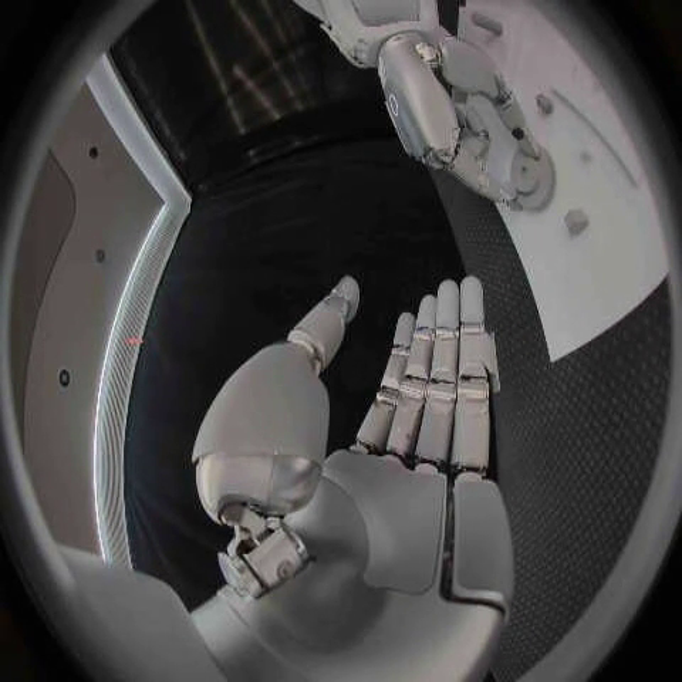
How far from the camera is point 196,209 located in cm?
109.1

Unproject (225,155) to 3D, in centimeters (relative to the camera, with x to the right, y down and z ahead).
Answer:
(-83.7, -104.0, 98.4)

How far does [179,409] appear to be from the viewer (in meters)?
0.628

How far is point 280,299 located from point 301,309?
0.102 metres

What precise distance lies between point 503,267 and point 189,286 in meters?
1.237

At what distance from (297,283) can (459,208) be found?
0.584m

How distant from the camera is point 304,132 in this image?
983mm

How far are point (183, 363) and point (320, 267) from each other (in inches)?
27.52

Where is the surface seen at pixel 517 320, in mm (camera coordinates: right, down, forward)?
(237, -21, 200)

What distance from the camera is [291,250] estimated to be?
790 millimetres

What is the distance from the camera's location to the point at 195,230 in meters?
0.996

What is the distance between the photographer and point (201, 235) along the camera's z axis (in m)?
0.965

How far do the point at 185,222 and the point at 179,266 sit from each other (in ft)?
1.348

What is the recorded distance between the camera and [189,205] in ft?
3.377

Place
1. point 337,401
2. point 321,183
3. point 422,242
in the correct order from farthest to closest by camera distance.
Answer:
point 321,183, point 422,242, point 337,401

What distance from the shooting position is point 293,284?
2.394 feet

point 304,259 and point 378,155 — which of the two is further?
point 378,155

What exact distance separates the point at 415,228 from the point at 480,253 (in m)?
0.538

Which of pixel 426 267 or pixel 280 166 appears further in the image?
pixel 280 166

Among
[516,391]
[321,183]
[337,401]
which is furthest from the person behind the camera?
[321,183]

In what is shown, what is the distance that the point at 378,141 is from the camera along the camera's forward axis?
1.016 m

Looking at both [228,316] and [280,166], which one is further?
[280,166]

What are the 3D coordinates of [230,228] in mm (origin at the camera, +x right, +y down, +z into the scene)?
(-639, -505, 925)
